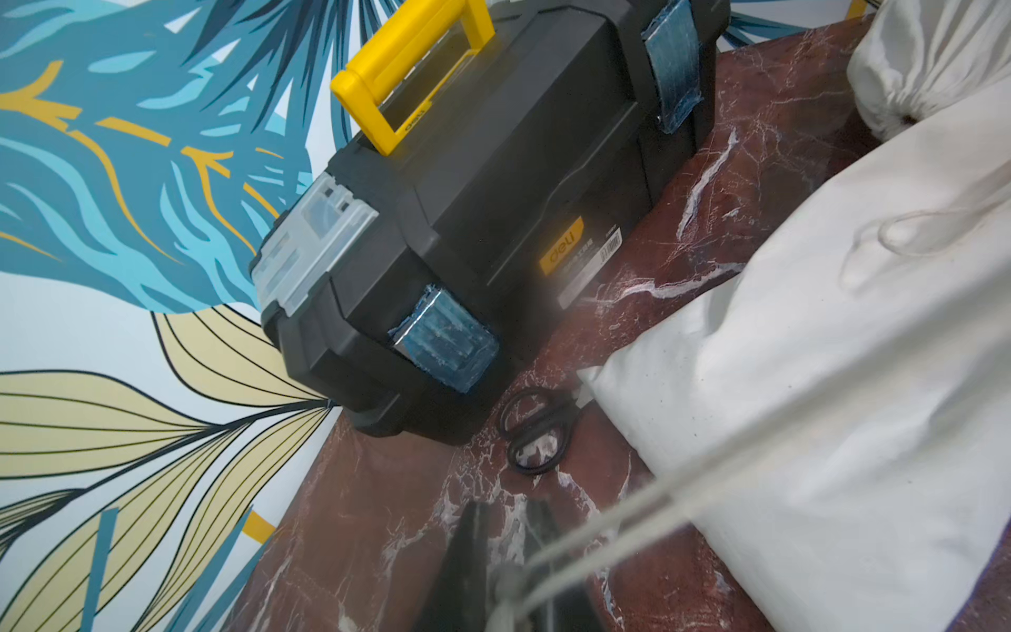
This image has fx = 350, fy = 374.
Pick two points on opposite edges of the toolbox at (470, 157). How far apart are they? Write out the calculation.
True span ~ 24.0 cm
Edge pixels: (349, 62), (604, 263)
Apparent span = sqrt((604 - 349)**2 + (263 - 62)**2) = 325 px
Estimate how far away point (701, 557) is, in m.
0.211
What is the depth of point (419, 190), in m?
0.216
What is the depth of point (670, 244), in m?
0.323
